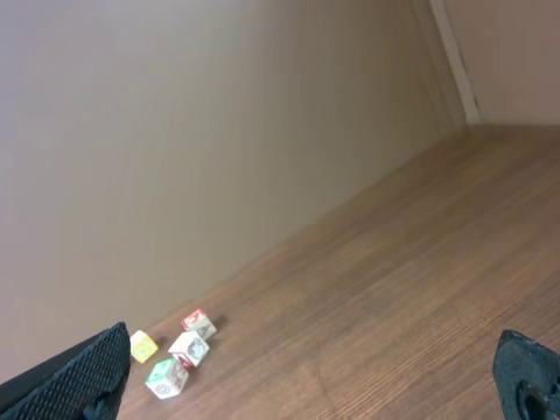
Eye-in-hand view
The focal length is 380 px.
* **the spot at <162, 377> depth from viewpoint:** 432 mm
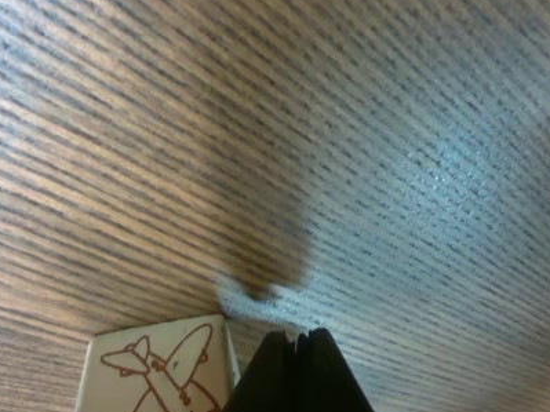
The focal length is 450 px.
* **the spot at <268, 262> depth from viewpoint:** 95 mm
